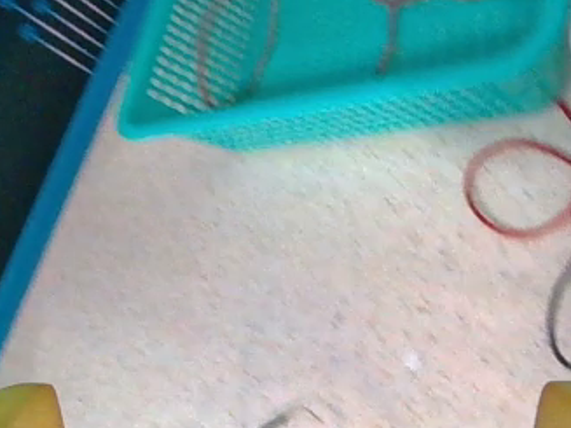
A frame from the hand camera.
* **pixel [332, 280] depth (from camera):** 19.0 inches.
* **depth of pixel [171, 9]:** 22.6 inches.
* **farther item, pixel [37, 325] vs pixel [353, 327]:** Pixel [37, 325].
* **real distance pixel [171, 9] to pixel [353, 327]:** 12.2 inches.
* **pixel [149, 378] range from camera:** 22.1 inches.
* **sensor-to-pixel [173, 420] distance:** 20.8 inches.
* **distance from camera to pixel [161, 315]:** 22.9 inches.
